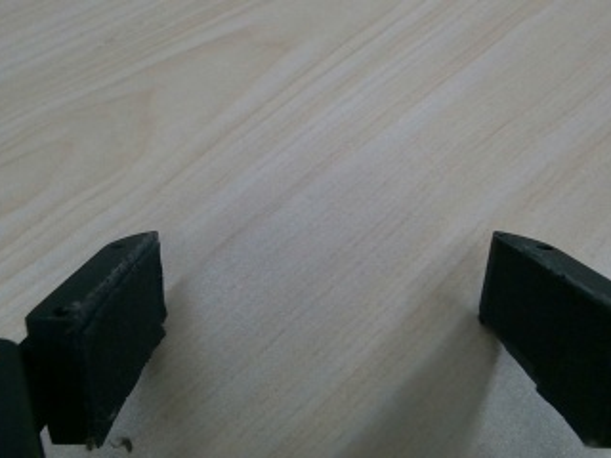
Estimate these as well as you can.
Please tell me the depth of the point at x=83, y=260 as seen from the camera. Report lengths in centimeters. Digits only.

11.0

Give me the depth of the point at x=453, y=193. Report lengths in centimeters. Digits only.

12.4

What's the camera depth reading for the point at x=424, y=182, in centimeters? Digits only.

12.5

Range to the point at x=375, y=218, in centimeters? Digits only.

11.9

